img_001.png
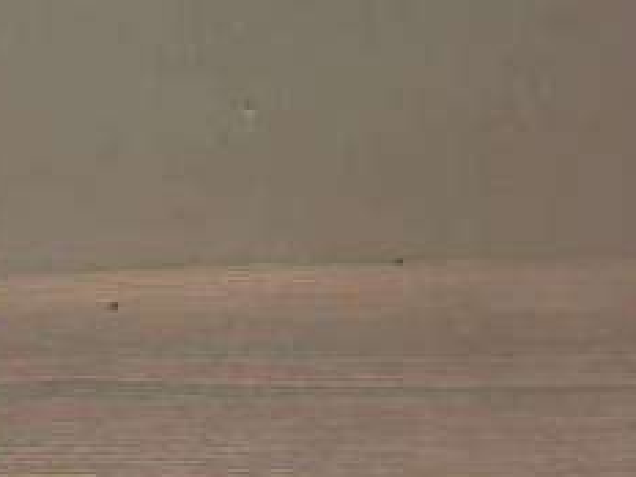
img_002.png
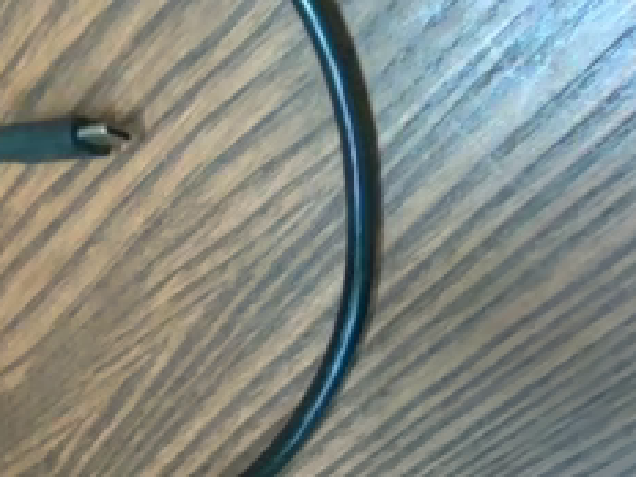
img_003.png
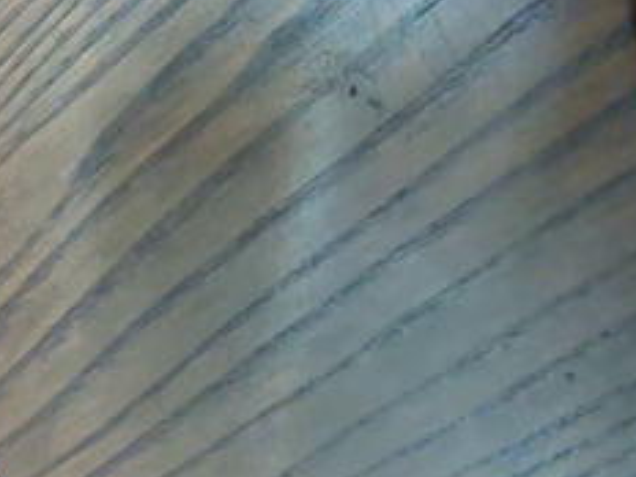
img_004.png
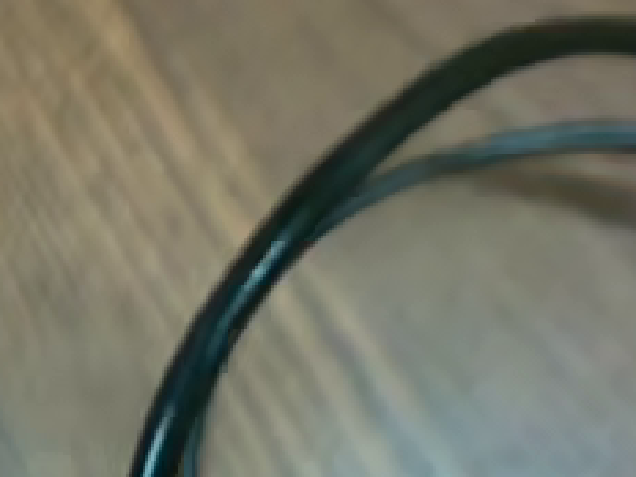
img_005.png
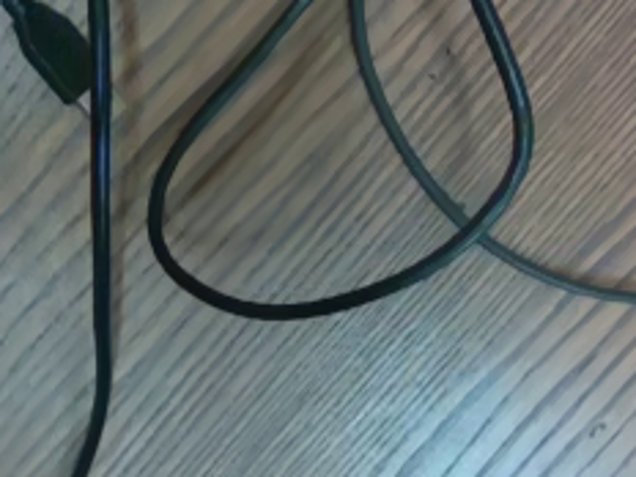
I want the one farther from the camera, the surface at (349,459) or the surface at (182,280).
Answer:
the surface at (349,459)
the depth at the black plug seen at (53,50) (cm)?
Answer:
25.8 cm
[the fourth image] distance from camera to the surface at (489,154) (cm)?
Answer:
20.7 cm
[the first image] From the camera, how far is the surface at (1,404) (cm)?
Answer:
45.5 cm
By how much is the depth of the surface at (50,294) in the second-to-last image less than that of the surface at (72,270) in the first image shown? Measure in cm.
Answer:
43.5 cm
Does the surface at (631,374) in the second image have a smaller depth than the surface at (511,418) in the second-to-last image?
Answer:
yes
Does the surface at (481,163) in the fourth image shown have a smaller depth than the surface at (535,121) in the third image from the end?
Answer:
no
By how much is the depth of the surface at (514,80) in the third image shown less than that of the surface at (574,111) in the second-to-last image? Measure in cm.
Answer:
6.3 cm
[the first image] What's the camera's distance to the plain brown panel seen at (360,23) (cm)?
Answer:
58.4 cm
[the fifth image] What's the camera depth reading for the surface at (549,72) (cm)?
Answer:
30.5 cm
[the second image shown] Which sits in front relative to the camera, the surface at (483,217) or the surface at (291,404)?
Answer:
the surface at (483,217)
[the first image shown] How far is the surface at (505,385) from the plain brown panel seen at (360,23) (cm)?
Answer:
24.2 cm
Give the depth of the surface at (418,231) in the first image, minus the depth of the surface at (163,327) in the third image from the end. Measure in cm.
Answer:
46.0 cm
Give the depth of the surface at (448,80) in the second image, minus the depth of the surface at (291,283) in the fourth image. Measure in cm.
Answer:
-4.9 cm
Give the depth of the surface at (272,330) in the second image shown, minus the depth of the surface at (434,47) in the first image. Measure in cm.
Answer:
-42.7 cm
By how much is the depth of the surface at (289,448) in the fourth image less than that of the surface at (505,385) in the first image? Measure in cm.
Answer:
30.9 cm
